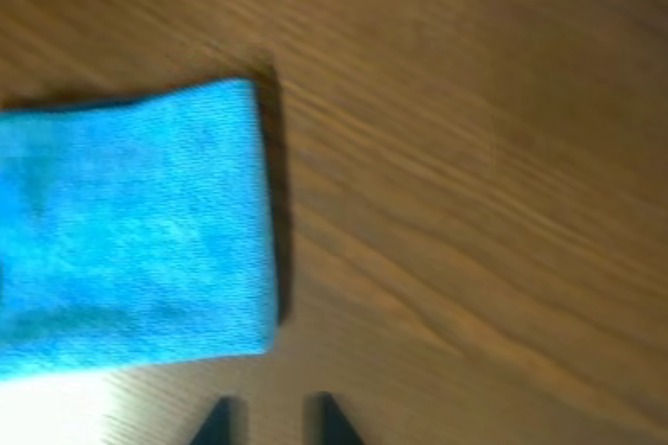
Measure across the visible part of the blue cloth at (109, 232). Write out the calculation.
Actual span ≈ 12.3 cm
Edge pixels: (96, 106), (123, 365)
Span in pixels = √((123 − 96)² + (365 − 106)²) = 260 px
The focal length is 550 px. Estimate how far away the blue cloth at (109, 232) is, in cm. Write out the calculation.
Depth = focal length × actual span ÷ span in pixels = 550 × 12.3 ÷ 260 = 26.0 cm
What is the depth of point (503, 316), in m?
0.30
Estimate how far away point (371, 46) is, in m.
0.28
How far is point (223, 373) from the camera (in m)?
0.30
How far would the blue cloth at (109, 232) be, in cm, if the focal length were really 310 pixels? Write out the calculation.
Depth = focal length × actual span ÷ span in pixels = 310 × 12.3 ÷ 260 = 14.7 cm
